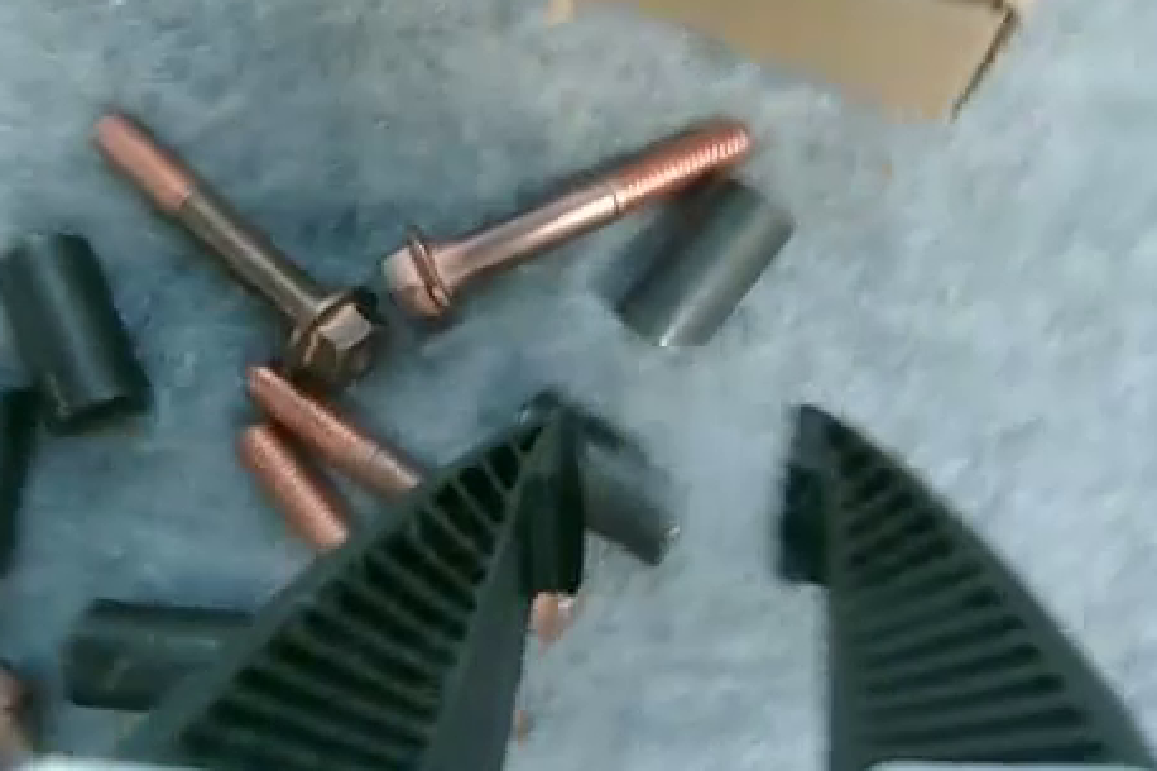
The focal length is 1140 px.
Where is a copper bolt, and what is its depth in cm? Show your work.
Position in the image: (428, 274)
Endpoints: (393, 293), (720, 121)
Apparent size = √((720 - 393)² + (293 - 121)²) = 369 px
Real size ≈ 7.1 cm
Distance from the camera = focal length × real size / apparent size = 1140 × 7.1 / 369 = 21.9 cm
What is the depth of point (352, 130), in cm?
23.1
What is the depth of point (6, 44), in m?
0.24
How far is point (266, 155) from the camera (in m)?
0.23
